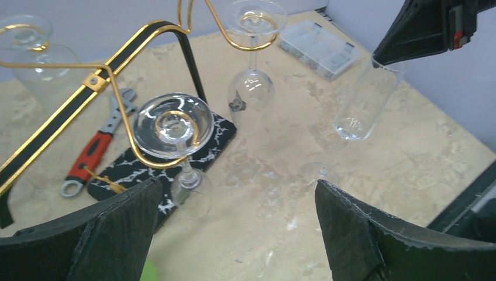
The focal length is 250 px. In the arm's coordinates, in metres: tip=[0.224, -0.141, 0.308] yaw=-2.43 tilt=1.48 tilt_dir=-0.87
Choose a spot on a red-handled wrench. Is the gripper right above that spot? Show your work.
Red-handled wrench: pixel (78, 177)
Going straight down, the gripper lands at: (220, 271)
Gap right in the image ≈ -0.251 m
Gap up in the image ≈ 0.133 m
Image right, in the arm's axes = (cos(yaw), sin(yaw)) = (cos(-2.43), sin(-2.43)) = (-0.757, -0.653)
Image up, in the arm's axes = (-sin(yaw), cos(yaw)) = (0.653, -0.757)
Move = gap right · image right + gap up · image up = -0.251 · (-0.757, -0.653) + 0.133 · (0.653, -0.757) = (0.277, 0.063) m
Target = tip + move = (0.224, -0.141) + (0.277, 0.063) = (0.501, -0.078) m
Length of the move = √(0.277² + 0.063²) = 0.284 m
Lined up (within 0.02 m)? 0.284 ≥ 0.02, so no
